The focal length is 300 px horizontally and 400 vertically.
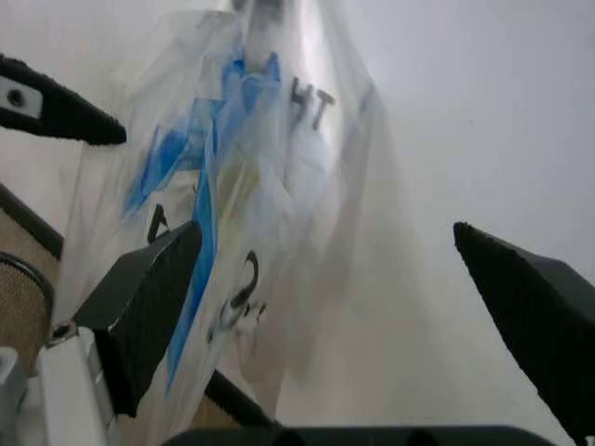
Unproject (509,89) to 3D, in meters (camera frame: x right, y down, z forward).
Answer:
(0.203, -0.096, 0.283)

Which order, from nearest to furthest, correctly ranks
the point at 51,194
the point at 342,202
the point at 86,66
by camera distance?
1. the point at 342,202
2. the point at 86,66
3. the point at 51,194

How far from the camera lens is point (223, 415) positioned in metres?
0.536

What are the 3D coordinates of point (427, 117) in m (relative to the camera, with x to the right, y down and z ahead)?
(0.139, -0.084, 0.316)

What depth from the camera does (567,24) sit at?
0.846ft

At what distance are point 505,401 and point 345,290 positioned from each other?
8.02 inches

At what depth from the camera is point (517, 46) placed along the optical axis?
0.899 ft

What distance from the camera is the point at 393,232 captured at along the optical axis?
35.5 cm

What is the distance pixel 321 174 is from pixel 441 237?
0.150 meters

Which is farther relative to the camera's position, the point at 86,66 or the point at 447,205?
the point at 86,66

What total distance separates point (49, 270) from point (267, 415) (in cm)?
52.6

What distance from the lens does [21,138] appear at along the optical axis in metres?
0.640

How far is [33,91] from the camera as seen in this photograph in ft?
0.471

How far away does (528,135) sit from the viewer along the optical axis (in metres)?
0.284

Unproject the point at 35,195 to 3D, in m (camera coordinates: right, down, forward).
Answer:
(-0.570, -0.048, 0.657)

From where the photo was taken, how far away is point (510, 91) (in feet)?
0.927

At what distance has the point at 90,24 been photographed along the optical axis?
0.484 metres

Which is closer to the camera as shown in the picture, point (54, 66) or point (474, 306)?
point (474, 306)

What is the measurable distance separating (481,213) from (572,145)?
8.5 cm

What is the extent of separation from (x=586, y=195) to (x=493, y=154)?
82 mm

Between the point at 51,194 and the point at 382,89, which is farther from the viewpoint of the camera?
the point at 51,194

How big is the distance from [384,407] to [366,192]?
0.223m

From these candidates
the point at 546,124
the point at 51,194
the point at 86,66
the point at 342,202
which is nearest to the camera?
the point at 546,124
